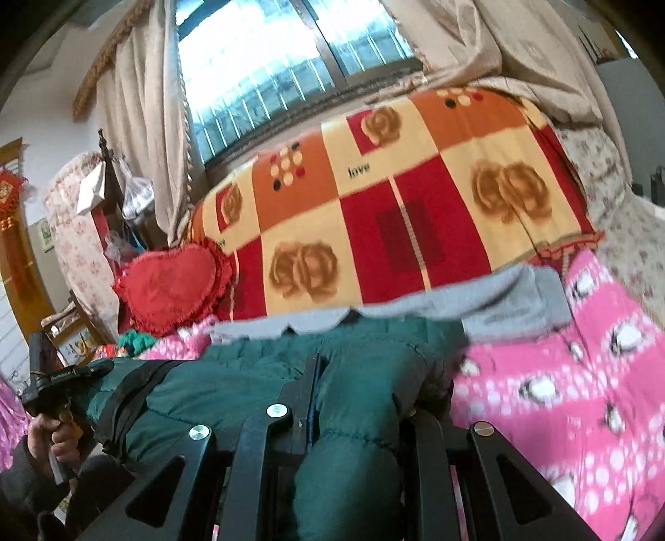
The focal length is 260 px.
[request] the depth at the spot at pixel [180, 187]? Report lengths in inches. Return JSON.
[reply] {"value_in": 33.3}
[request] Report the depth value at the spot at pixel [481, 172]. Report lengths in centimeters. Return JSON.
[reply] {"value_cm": 43.3}
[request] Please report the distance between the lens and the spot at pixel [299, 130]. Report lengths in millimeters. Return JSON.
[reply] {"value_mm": 853}
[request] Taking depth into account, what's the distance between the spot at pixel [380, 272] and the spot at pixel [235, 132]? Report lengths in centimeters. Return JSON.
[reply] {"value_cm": 128.1}
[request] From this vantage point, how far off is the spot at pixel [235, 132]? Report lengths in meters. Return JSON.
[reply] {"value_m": 1.178}
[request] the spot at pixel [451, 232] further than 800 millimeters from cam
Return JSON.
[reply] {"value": false}
